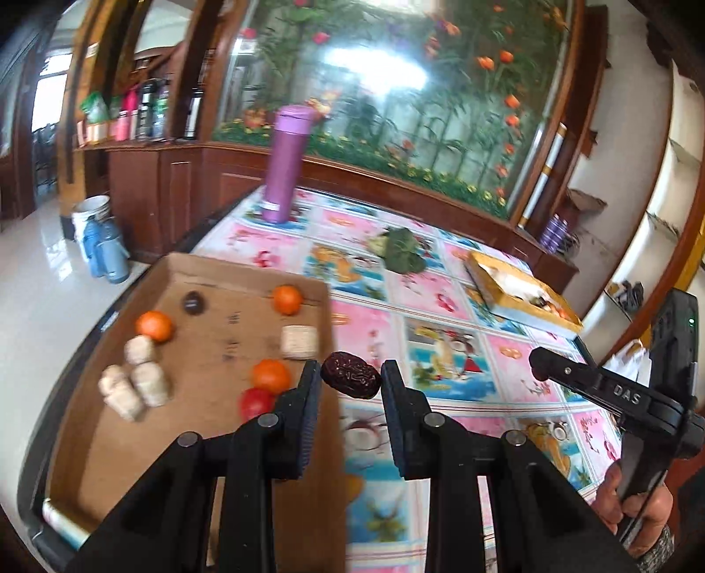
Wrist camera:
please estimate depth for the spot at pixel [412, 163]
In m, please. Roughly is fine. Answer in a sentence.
The range from the camera to the spot at pixel [412, 163] is 1.26m.

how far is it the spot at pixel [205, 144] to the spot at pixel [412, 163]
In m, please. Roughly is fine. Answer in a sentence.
The segment joining the spot at pixel [205, 144] and the spot at pixel [412, 163] has a length of 1.08m.

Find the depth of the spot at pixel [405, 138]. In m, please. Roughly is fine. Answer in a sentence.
From where the picture was taken, the spot at pixel [405, 138] is about 1.19m away.

